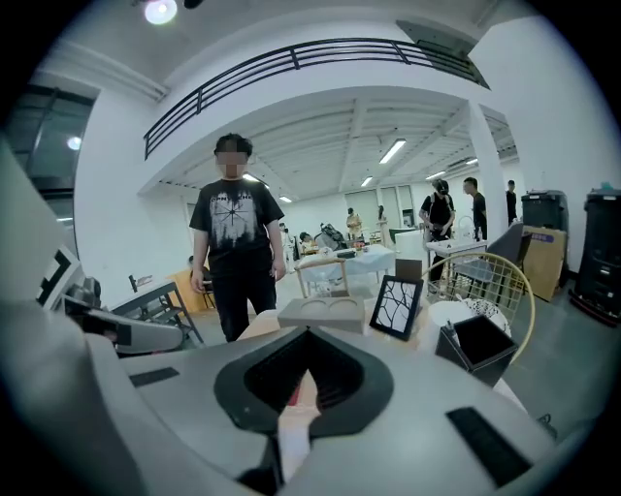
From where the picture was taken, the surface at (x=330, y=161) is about 327.6 cm away.
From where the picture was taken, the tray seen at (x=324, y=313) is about 37.7 cm away.
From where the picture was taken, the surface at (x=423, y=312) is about 34.6 cm away.
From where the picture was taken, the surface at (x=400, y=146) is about 224.3 cm away.
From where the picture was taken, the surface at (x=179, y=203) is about 243.4 cm away.
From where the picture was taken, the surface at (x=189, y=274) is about 236.0 cm away.
